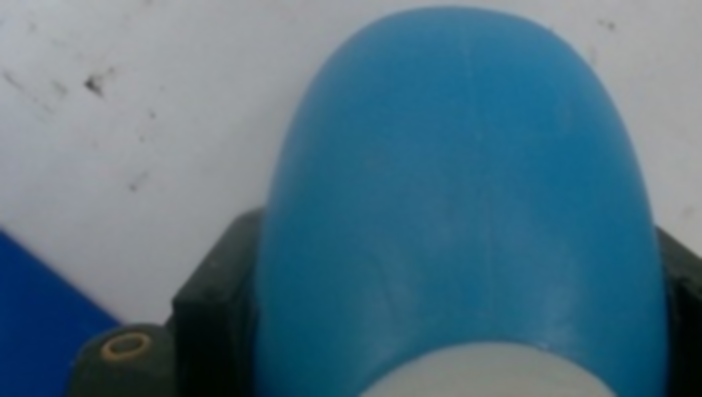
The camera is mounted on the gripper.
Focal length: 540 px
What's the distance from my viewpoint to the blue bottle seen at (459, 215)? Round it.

Approximately 7 cm.

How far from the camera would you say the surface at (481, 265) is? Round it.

The camera is 7 cm from the surface at (481, 265).

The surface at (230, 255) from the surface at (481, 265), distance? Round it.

About 4 cm, straight-line.

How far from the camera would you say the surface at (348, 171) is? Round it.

Looks like 8 cm.

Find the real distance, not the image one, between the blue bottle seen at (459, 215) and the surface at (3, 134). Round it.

Estimated: 22 cm.

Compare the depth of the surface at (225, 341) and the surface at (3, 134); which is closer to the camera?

That would be the surface at (225, 341).

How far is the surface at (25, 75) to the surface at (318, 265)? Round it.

I'd say 20 cm.

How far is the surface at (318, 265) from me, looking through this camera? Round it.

About 8 cm.

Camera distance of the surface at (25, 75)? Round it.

Its depth is about 22 cm.

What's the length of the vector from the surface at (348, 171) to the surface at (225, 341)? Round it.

roughly 3 cm

